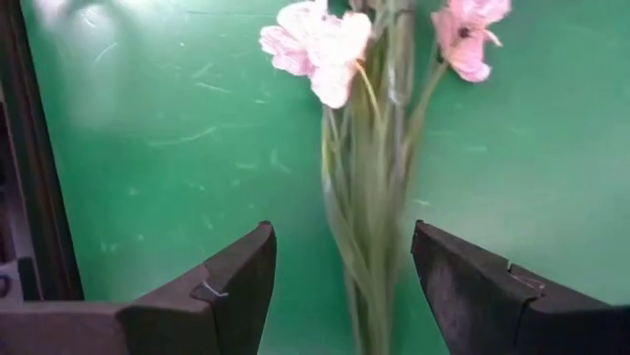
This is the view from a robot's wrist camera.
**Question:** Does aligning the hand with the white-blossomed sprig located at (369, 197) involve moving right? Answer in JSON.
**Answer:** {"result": true}

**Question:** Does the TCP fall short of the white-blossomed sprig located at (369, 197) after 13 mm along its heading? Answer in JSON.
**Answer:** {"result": true}

